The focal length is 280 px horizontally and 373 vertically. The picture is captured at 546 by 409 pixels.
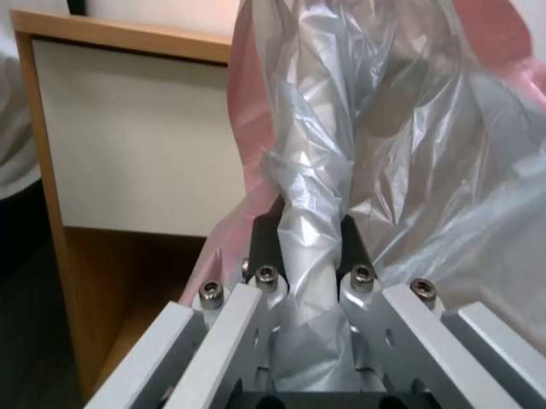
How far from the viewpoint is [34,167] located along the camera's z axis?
0.339 m

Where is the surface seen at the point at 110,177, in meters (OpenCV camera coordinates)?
(-0.169, -0.021, 0.288)

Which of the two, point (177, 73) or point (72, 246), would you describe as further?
point (72, 246)

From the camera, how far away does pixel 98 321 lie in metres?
0.397

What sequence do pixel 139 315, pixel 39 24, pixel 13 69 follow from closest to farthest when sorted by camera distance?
1. pixel 39 24
2. pixel 13 69
3. pixel 139 315

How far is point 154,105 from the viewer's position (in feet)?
0.880

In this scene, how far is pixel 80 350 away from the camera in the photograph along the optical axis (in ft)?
1.186

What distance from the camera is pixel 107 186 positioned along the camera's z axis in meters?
0.292

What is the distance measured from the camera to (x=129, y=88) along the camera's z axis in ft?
0.858

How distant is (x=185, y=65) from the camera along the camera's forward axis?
0.258 metres

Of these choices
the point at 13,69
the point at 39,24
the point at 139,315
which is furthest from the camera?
the point at 139,315

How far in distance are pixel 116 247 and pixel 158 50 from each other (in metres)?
0.296

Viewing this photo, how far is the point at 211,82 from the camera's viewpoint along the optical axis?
0.869 ft

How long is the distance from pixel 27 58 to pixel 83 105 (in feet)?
0.166

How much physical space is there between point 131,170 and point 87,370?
24.5 cm

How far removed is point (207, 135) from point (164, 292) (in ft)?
1.218

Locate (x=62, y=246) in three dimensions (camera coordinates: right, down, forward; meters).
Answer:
(-0.237, 0.036, 0.311)

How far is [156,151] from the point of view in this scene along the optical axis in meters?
0.283

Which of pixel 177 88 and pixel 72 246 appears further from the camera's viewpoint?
pixel 72 246

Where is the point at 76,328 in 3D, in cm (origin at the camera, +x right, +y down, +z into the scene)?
(-25.2, 11.9, 35.3)

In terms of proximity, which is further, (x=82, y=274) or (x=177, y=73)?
(x=82, y=274)

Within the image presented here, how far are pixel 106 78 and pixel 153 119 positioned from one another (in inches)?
1.91

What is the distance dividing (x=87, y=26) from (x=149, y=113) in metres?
0.070
